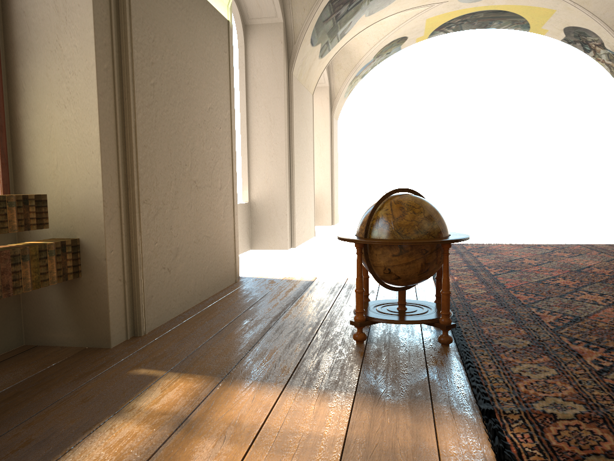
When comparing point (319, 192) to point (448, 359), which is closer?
point (448, 359)

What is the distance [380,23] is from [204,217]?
13.3 meters

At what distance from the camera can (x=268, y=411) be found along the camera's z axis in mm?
3491

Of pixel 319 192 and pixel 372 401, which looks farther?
pixel 319 192

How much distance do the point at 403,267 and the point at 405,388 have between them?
1.33 m

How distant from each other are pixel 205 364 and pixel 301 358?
2.68ft

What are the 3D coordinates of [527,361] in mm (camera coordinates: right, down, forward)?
(1795, 976, 4331)

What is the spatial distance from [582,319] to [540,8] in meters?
15.7

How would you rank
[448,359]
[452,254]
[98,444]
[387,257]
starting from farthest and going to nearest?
1. [452,254]
2. [387,257]
3. [448,359]
4. [98,444]

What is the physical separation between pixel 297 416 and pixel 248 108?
10.1 meters

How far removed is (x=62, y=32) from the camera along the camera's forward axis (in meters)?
4.72

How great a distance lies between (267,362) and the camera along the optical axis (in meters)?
4.47

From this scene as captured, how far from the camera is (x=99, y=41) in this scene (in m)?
4.75

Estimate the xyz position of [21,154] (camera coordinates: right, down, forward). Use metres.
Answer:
(-2.64, -0.80, 4.91)

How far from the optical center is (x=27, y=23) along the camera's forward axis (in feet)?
15.7

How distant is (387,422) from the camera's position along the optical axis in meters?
3.30

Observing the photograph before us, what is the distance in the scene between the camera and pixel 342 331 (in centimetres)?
544

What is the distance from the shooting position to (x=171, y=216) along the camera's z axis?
6030 mm

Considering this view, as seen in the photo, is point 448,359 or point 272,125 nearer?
point 448,359

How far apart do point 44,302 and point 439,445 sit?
385 centimetres

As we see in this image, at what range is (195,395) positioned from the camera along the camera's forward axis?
3.78m

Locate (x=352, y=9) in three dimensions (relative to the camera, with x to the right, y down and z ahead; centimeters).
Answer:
(121, -608, 1399)

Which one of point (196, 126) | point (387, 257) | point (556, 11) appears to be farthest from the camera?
point (556, 11)
